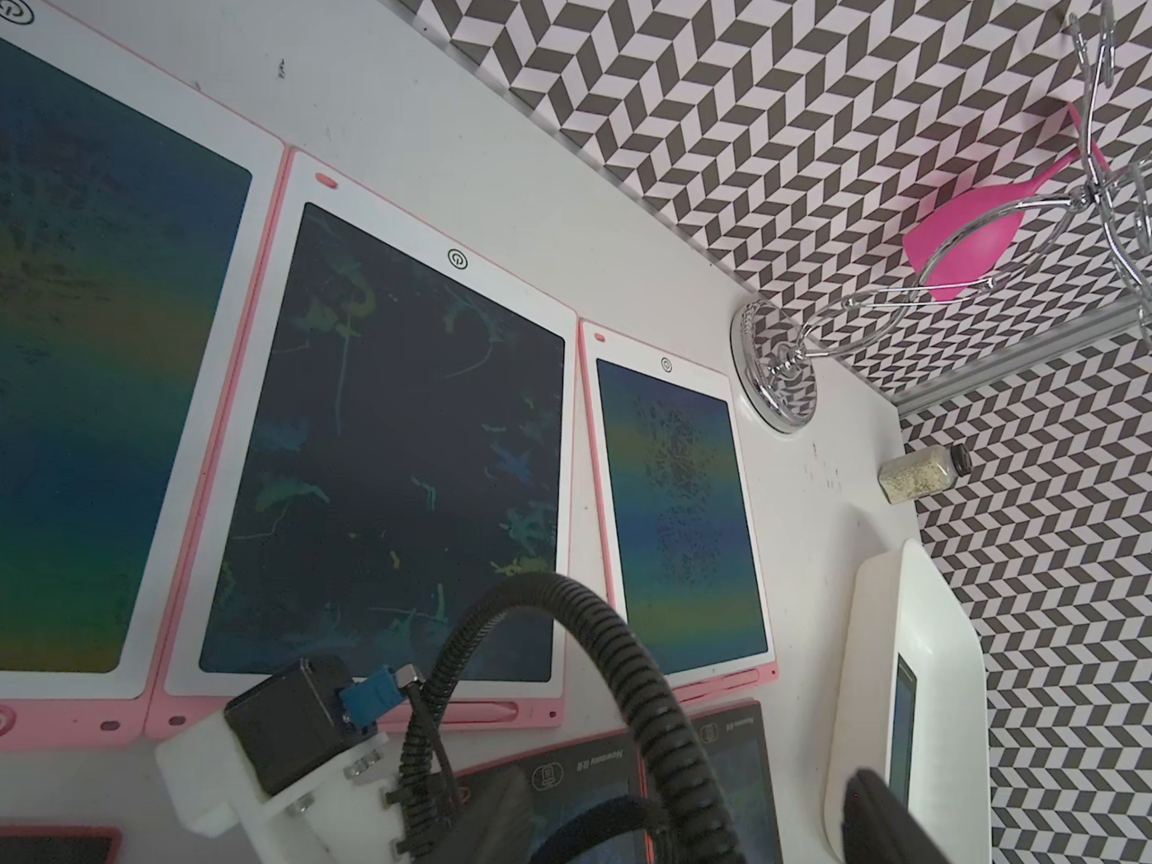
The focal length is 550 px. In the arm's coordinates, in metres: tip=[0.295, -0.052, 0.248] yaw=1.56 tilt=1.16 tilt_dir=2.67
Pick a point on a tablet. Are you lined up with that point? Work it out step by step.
Tablet: at (661, 422)
Where the gripper would land, going straight down: (275, 809)
Error right in the picture ≈ 0.219 m
Error up in the picture ≈ 0.281 m
Picture right, in the arm's axes = (cos(yaw), sin(yaw)) = (cos(1.56), sin(1.56)) = (0.011, 1.000)
Picture up, in the arm's axes = (-sin(yaw), cos(yaw)) = (-1.000, 0.011)
Move = error right × picture right + error up × picture up = 0.219 × (0.011, 1.000) + 0.281 × (-1.000, 0.011) = (-0.279, 0.222) m
Target = tip + move = (0.295, -0.052) + (-0.279, 0.222) = (0.016, 0.170) m
Length of the move = √((-0.279)² + 0.222²) = 0.357 m
Lined up (within 0.02 m)? 0.357 ≥ 0.02, so no
